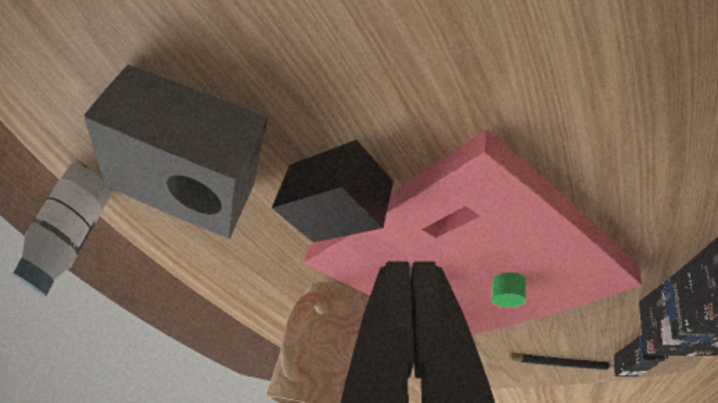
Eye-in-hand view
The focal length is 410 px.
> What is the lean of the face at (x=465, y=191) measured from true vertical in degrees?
About 90 degrees
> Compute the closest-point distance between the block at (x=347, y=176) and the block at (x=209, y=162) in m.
About 0.015 m
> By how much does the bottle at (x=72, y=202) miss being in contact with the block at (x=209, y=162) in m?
About 0.084 m
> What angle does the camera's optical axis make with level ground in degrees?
About 35 degrees
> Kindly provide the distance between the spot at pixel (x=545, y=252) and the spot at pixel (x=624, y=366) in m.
About 0.226 m
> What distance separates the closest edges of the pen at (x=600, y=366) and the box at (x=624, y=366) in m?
About 0.023 m
